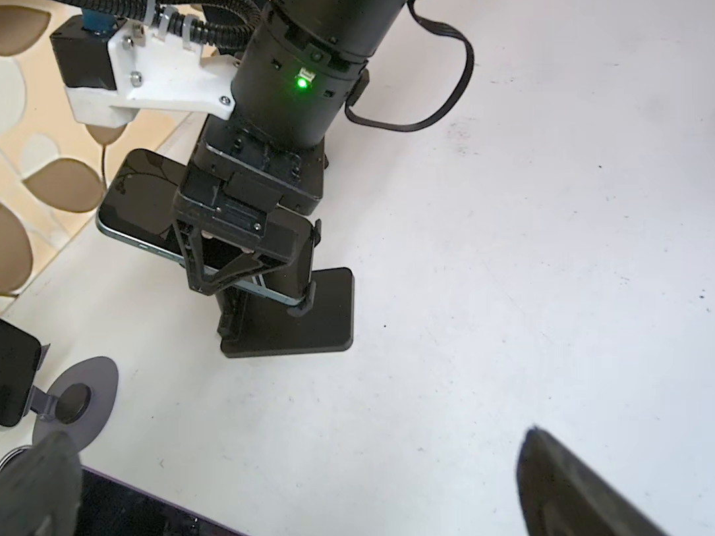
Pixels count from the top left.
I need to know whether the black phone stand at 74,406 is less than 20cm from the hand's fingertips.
nope
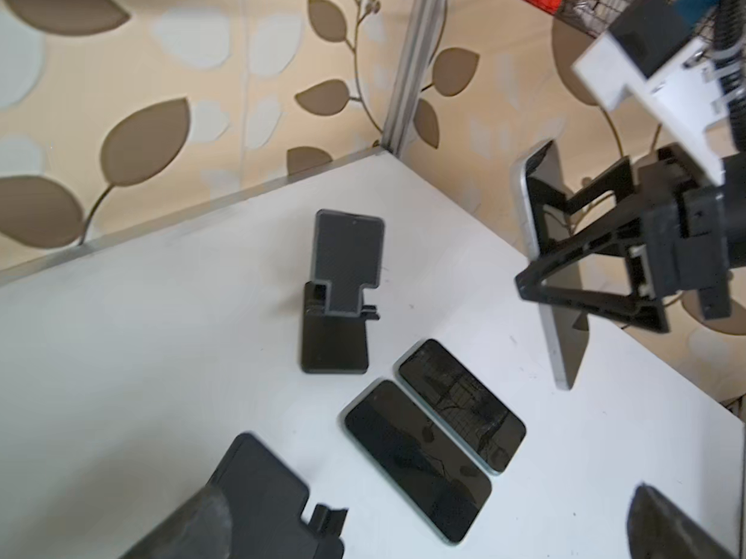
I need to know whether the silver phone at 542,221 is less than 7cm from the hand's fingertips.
nope
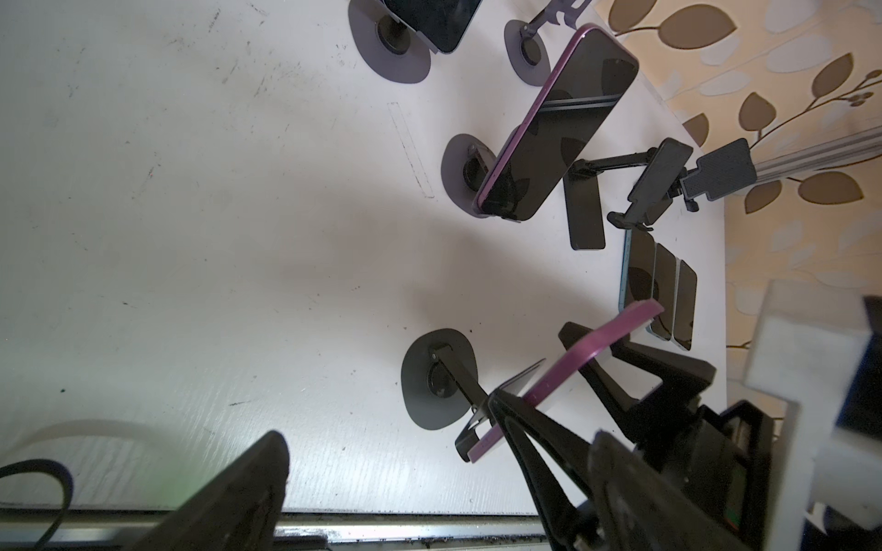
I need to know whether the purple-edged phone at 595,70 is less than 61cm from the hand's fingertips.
yep
